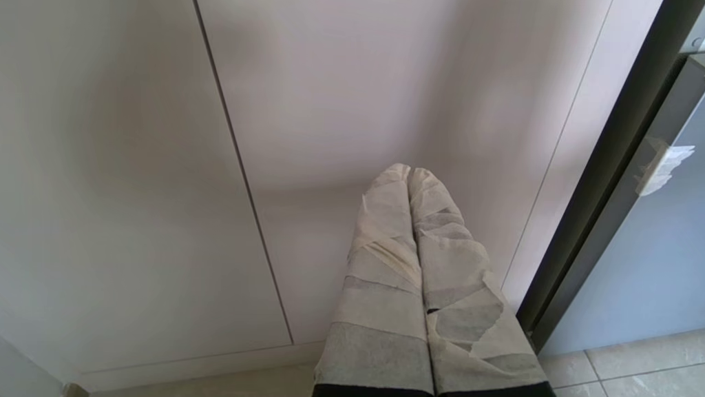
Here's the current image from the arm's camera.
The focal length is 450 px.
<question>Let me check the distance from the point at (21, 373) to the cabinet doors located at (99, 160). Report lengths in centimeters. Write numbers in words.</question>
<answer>fifty-eight centimetres</answer>
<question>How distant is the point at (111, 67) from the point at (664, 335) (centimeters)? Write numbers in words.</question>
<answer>one hundred thirty-one centimetres</answer>
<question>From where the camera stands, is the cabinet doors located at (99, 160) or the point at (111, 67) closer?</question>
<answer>the point at (111, 67)</answer>
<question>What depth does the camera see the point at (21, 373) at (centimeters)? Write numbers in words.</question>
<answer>eighty-eight centimetres</answer>
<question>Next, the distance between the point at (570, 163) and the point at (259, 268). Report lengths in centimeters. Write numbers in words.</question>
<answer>fifty-four centimetres</answer>
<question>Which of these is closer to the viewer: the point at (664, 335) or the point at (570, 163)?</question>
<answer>the point at (570, 163)</answer>
